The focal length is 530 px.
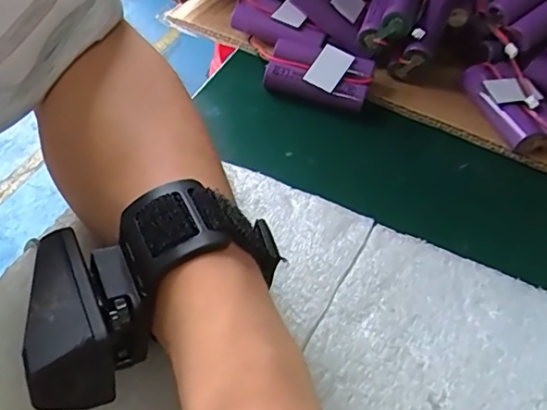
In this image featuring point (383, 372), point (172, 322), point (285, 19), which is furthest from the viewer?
point (285, 19)

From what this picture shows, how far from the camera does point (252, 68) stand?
360mm

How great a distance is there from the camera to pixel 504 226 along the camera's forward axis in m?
0.358

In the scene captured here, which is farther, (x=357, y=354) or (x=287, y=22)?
(x=287, y=22)

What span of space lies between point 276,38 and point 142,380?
23.9 cm

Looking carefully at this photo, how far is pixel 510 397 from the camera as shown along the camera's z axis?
0.221 m

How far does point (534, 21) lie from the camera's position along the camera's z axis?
0.323 m

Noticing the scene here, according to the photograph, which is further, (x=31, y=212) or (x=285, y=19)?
(x=31, y=212)

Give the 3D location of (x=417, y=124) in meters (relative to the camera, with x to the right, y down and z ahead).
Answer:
(0.091, -0.052, 0.345)

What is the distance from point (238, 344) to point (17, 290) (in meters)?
0.126

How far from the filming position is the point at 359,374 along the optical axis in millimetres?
221

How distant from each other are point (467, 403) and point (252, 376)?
0.113m

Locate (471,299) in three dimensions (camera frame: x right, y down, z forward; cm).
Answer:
(8.9, 4.3, 24.9)

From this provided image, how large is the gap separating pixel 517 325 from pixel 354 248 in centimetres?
7.7

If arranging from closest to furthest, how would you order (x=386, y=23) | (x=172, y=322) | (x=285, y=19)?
(x=172, y=322), (x=386, y=23), (x=285, y=19)

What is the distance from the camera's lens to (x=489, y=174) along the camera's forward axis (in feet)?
1.130

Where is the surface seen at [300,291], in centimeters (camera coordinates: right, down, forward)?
(1.2, 3.9, 24.2)

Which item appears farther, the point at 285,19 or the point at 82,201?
the point at 285,19

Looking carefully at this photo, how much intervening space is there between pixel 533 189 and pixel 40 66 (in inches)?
11.26

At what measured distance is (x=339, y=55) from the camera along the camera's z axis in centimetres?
33.8

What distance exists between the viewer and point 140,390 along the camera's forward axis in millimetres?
206

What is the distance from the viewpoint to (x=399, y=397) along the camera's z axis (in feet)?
0.712

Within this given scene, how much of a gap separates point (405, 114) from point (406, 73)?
2.8cm
